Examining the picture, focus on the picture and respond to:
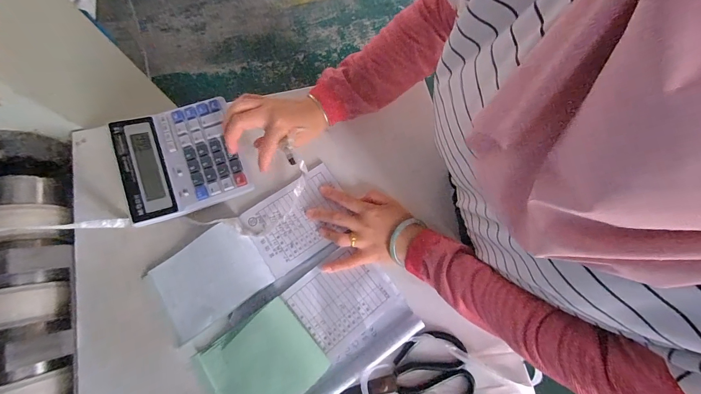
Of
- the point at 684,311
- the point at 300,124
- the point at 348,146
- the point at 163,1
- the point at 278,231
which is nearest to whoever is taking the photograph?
the point at 684,311

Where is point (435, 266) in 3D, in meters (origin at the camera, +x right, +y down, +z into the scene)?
(0.104, 0.085, 0.372)

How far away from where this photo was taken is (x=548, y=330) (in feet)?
0.939

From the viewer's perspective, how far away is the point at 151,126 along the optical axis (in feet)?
1.440

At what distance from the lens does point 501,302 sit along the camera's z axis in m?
0.321

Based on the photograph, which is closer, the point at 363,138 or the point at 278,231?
the point at 278,231

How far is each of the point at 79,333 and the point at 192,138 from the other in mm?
290

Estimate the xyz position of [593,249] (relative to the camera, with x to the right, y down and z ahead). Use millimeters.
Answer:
(132, 29, 165)

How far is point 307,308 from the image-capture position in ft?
1.323

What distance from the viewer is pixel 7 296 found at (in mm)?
374

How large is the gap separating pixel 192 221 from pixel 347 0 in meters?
1.586

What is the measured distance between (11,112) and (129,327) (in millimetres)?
325

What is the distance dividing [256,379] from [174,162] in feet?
1.013

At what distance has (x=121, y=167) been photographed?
16.20 inches

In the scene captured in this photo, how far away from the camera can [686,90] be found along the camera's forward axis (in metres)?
0.096

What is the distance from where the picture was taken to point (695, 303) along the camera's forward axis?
154mm

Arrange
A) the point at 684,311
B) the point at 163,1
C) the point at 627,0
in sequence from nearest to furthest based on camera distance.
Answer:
1. the point at 627,0
2. the point at 684,311
3. the point at 163,1

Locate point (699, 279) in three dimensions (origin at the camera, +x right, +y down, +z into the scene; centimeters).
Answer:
(16.6, 3.9, 14.5)

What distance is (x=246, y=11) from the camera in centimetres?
158.1

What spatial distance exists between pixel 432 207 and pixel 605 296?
0.887 ft

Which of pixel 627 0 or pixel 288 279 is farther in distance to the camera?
pixel 288 279

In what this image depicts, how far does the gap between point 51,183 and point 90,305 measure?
192mm

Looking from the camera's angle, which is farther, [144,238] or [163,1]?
[163,1]
